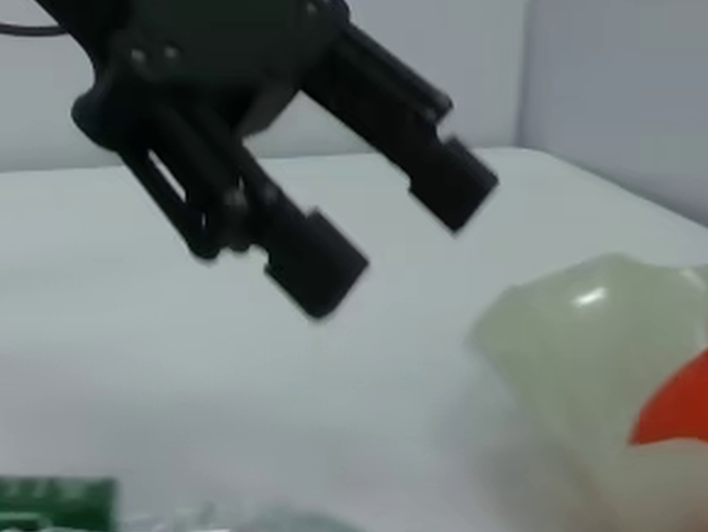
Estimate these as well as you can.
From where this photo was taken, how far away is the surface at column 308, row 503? 505 mm or so.
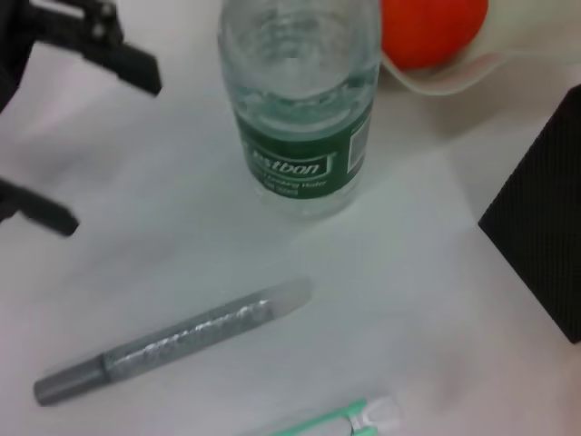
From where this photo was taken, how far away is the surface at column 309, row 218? 284 mm or so.
